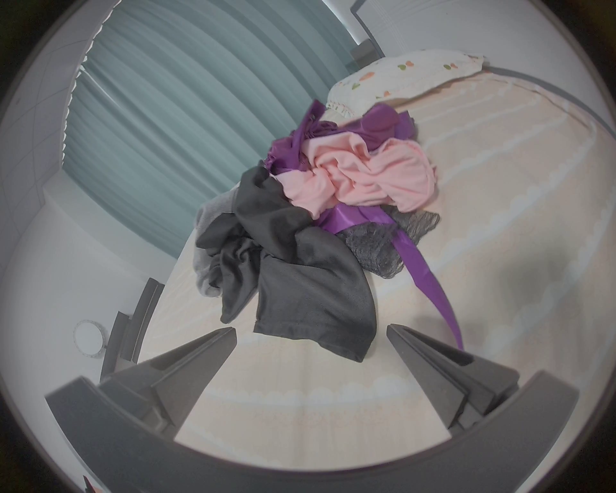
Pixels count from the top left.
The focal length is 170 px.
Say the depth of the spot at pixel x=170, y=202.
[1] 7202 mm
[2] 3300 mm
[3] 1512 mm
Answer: 3
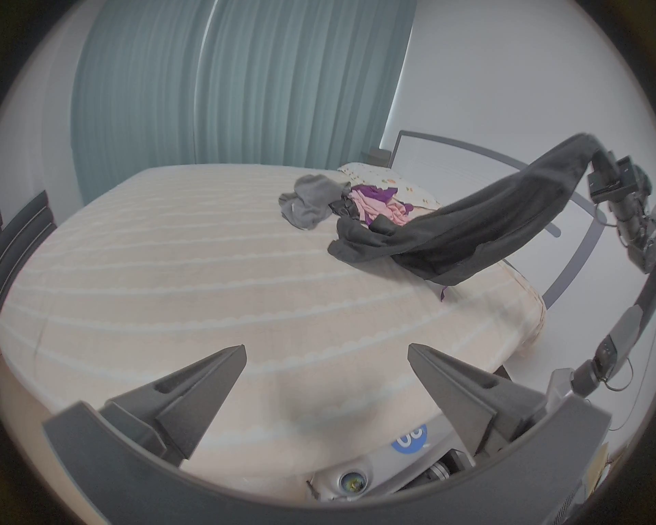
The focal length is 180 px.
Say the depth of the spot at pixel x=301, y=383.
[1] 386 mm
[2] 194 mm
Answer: 2
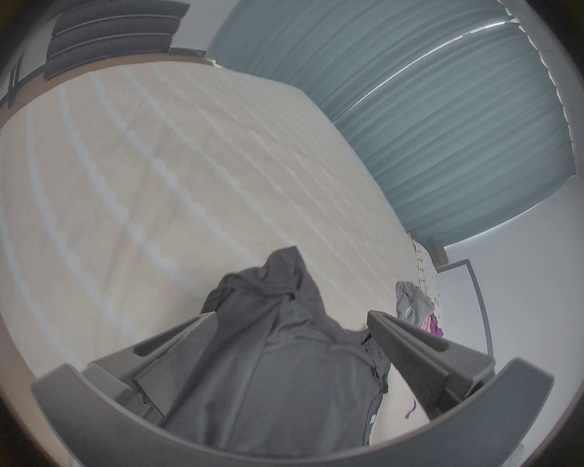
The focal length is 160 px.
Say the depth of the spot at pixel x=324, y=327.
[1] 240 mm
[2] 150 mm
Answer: 1
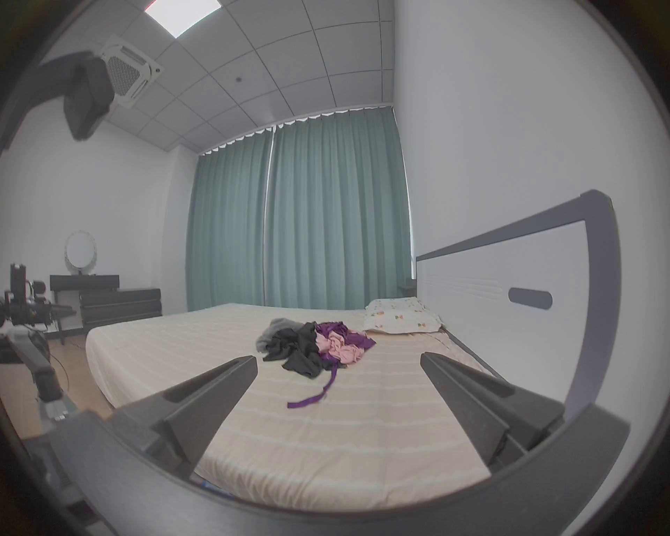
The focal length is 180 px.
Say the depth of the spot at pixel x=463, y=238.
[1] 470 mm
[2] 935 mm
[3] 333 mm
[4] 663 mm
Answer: 4
